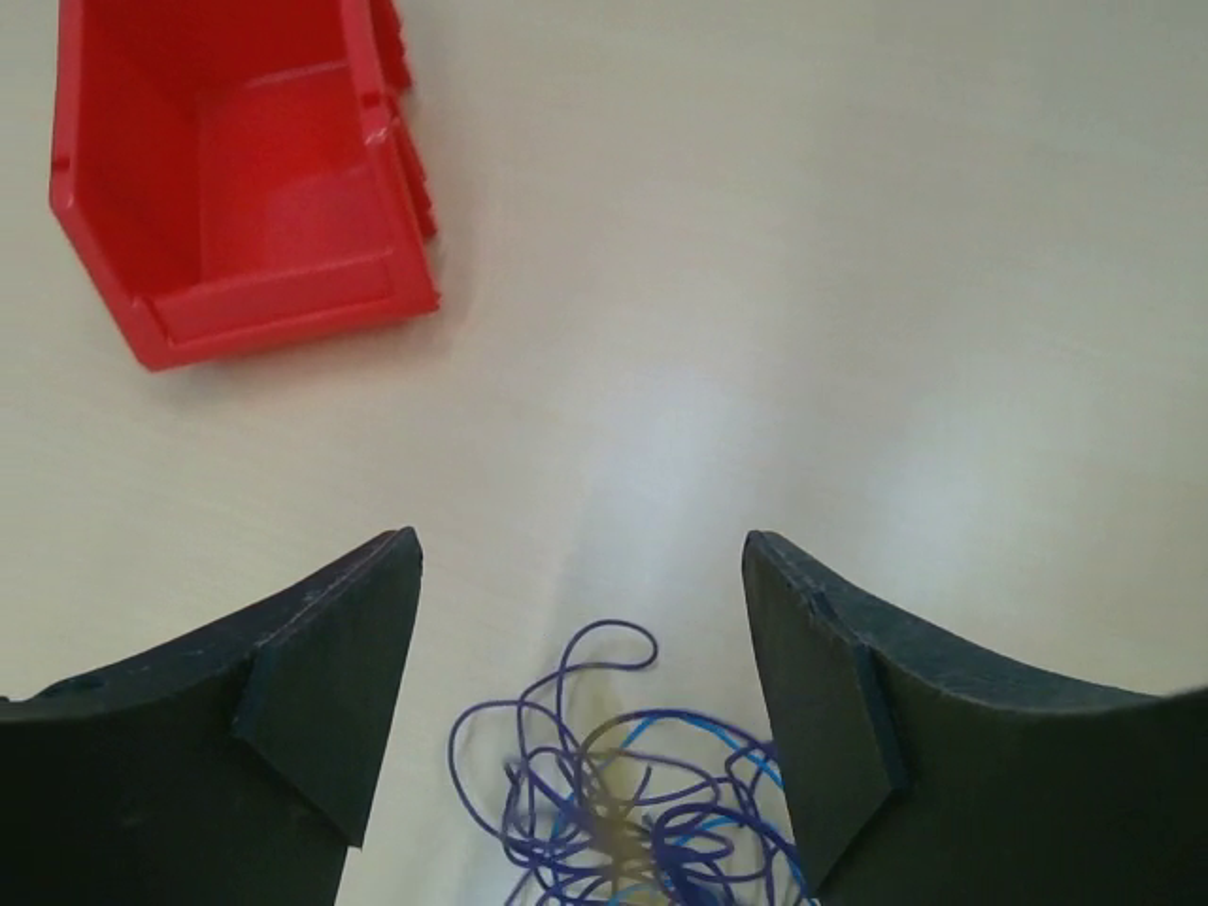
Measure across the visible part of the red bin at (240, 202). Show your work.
Real size ≈ 12.5 cm
Opposite edges: (51, 194), (409, 134)
Size in pixels = √((409 − 51)² + (194 − 134)²) = 363 px
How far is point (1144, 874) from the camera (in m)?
0.046
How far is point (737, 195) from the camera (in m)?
0.335
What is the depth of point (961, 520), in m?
0.281
